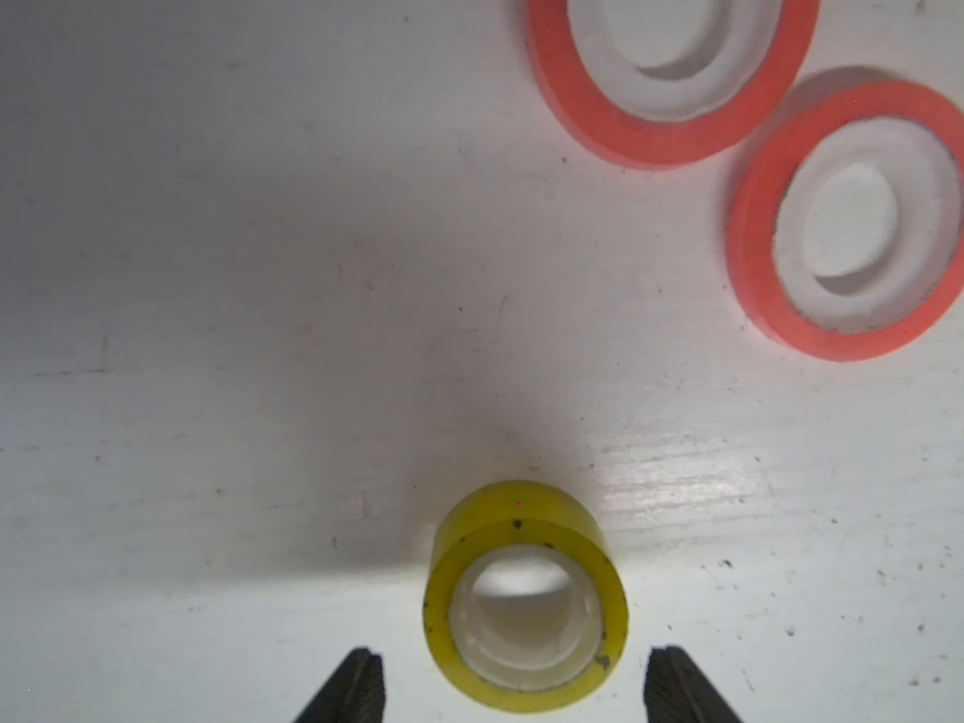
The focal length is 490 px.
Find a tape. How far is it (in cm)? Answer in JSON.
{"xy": [505, 525], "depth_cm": 10.0}
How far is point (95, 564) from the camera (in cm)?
11.7
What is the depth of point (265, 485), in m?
0.11
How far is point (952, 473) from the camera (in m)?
0.12
